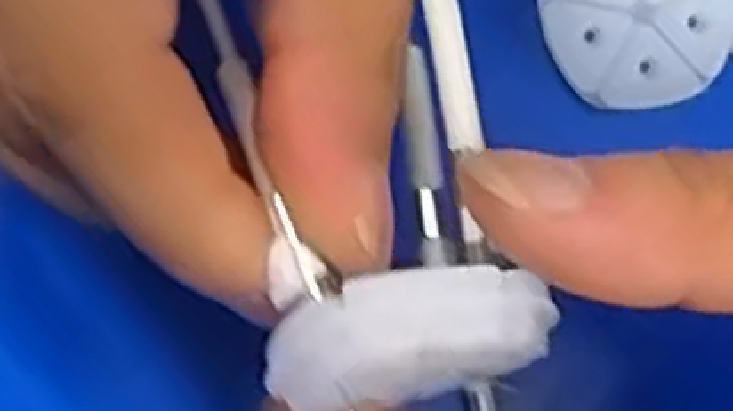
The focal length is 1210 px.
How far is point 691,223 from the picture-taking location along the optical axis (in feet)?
0.49

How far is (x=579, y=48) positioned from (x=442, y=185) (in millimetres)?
74

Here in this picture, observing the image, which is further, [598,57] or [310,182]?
[598,57]

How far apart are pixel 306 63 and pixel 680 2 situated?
0.11 meters

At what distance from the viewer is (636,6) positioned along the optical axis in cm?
24.0

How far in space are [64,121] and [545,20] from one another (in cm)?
12.3

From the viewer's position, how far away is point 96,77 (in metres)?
0.15

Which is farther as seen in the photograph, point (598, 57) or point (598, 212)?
point (598, 57)

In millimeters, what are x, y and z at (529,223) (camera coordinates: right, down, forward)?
(20, 2, 148)

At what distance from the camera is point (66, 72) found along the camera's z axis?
0.14m

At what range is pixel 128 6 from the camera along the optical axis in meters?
0.15

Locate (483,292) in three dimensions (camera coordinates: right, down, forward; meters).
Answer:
(0.014, 0.011, 0.151)

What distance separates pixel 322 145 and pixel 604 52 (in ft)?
0.33

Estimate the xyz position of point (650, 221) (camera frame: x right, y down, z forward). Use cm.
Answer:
(3.5, 0.2, 14.8)

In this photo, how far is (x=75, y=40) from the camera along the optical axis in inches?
5.67

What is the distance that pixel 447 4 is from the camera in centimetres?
17.1

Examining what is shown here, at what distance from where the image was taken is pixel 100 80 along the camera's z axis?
0.480 ft

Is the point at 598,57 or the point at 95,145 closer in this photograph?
the point at 95,145

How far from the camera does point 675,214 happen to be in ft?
0.49
